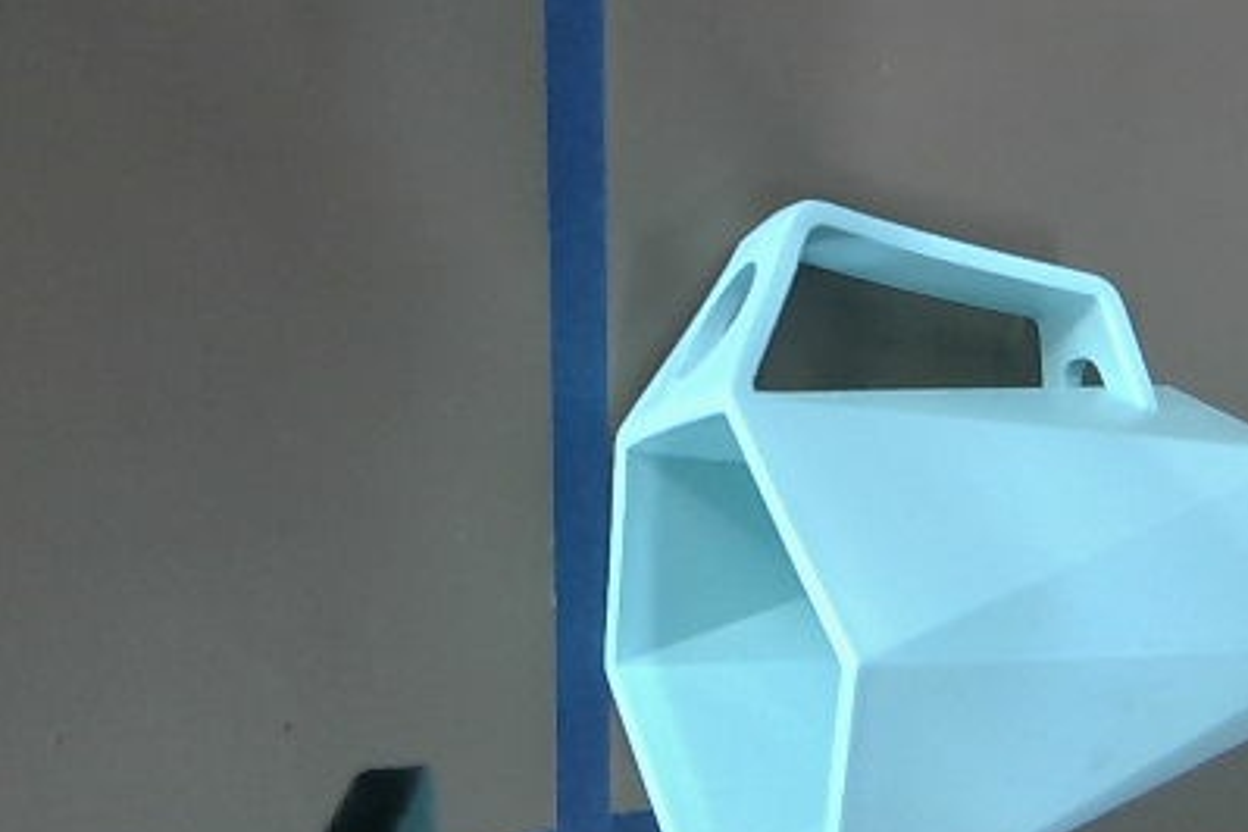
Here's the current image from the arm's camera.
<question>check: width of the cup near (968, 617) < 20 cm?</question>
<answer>yes</answer>
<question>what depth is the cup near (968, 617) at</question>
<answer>20 cm</answer>
